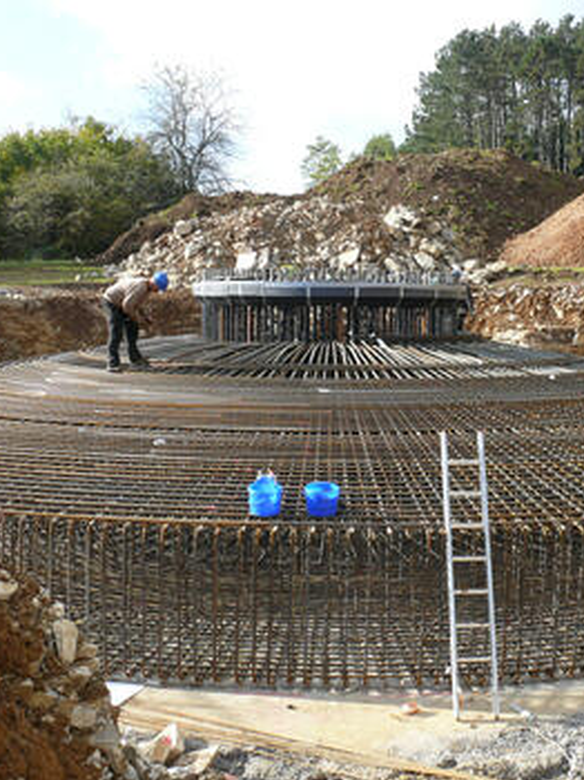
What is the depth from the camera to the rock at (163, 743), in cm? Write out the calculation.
Opposite edges: (141, 757), (180, 730)
True span across the line of sight ≈ 19.7 cm
Span in the image = √((180 − 141)² + (757 − 730)²) = 47 px
Focal length ≈ 800 px
Distance = focal length × true span / span in the image = 800 × 19.7 / 47 = 335.3 cm
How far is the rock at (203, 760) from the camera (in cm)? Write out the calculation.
Opposite edges: (181, 769), (219, 753)
True span across the line of sight ≈ 17.2 cm
Span in the image = √((219 − 181)² + (769 − 753)²) = 41 px
Distance = focal length × true span / span in the image = 800 × 17.2 / 41 = 335.6 cm
